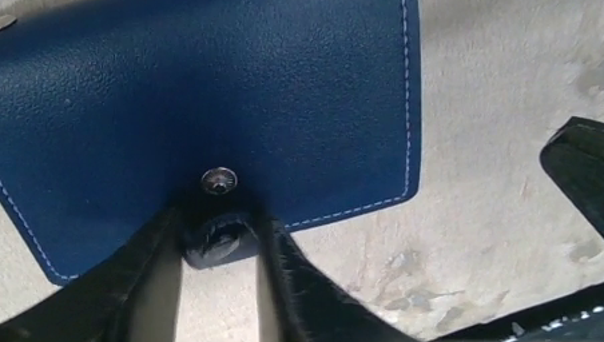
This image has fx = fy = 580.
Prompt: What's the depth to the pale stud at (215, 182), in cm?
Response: 14.1

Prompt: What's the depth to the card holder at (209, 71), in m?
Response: 0.125

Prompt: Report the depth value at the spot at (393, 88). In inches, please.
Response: 5.4

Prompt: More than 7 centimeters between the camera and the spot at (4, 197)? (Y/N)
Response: Y

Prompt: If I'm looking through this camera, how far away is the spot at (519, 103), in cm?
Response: 17.8

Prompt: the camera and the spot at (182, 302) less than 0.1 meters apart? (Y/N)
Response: N

